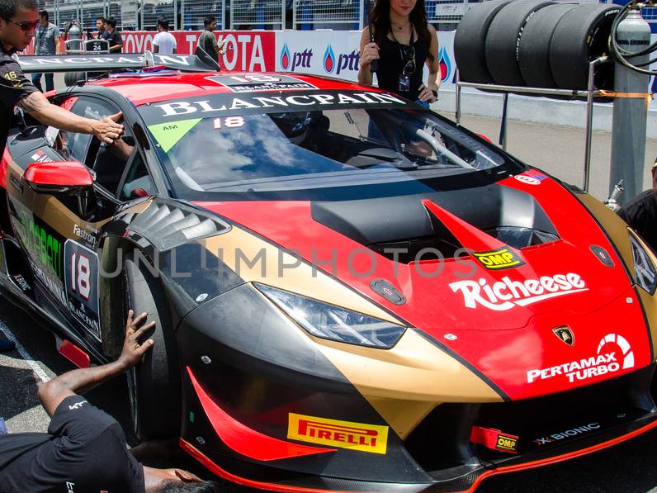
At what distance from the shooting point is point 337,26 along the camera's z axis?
18.6m

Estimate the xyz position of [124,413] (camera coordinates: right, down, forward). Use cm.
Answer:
(-83, 67, 365)

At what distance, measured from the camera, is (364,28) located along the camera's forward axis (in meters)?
6.05

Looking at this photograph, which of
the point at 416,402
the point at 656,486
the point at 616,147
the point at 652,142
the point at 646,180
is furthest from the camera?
the point at 652,142

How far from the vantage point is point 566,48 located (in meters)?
5.88

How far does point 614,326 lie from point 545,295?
0.23m

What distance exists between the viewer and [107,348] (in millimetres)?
3286

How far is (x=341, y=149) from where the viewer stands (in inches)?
150

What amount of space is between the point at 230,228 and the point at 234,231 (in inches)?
1.1

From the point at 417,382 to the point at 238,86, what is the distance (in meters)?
2.04

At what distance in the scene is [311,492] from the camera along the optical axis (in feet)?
8.48

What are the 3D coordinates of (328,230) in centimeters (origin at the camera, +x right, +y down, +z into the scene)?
(0, -5, 309)

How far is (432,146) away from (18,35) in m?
1.94

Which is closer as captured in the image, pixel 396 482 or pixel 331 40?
pixel 396 482

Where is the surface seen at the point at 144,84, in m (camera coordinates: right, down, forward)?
(-0.86, -0.76, 4.24)

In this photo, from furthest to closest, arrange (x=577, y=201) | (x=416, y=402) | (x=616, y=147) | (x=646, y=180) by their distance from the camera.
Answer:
(x=646, y=180), (x=616, y=147), (x=577, y=201), (x=416, y=402)

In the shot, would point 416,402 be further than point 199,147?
No

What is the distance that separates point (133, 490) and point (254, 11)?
1994 centimetres

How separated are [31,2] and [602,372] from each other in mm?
2944

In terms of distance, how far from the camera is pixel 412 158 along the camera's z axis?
391 centimetres

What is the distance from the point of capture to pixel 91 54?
17.9ft

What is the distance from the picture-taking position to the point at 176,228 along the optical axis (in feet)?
10.2

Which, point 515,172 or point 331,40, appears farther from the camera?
point 331,40
